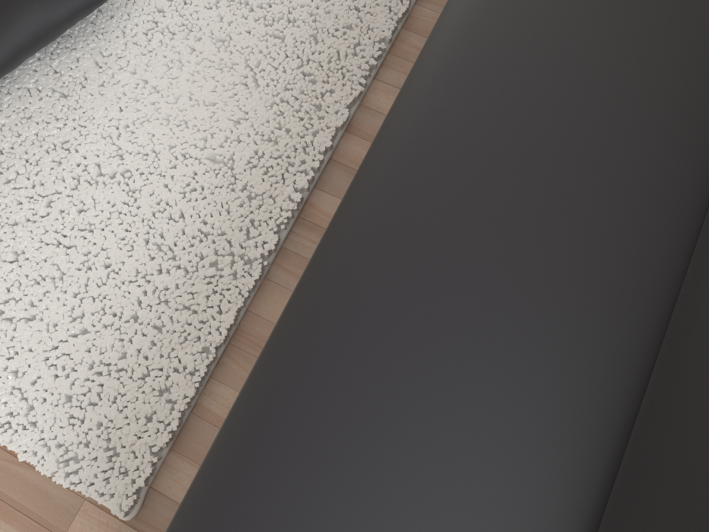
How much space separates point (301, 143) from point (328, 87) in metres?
0.17

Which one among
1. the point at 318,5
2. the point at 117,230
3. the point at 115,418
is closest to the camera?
the point at 115,418

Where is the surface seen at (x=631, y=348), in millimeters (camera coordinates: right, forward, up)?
(432, 1060, -128)

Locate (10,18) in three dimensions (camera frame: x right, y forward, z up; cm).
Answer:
(-87, 165, 62)

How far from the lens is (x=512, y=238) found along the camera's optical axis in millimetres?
1114

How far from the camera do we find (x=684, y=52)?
3.85ft

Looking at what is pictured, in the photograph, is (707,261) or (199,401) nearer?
(707,261)

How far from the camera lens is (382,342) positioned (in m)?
1.09

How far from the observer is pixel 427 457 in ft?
3.43

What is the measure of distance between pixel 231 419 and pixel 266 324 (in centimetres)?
51

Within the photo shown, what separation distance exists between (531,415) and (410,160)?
458 mm

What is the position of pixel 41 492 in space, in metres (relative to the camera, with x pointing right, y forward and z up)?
(-0.69, 1.55, -0.49)

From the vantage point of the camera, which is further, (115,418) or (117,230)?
(117,230)

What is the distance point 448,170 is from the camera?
45.4 inches

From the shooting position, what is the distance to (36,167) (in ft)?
5.58

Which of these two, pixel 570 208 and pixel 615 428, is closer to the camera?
pixel 615 428

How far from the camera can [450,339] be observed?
3.56ft

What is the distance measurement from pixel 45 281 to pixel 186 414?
0.47 metres

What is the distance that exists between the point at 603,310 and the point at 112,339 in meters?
1.08

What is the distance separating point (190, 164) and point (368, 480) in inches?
37.7

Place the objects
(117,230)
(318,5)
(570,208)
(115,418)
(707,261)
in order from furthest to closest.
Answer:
(318,5)
(117,230)
(115,418)
(570,208)
(707,261)

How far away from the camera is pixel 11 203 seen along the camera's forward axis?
1683 mm

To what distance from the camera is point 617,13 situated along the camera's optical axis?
1202mm
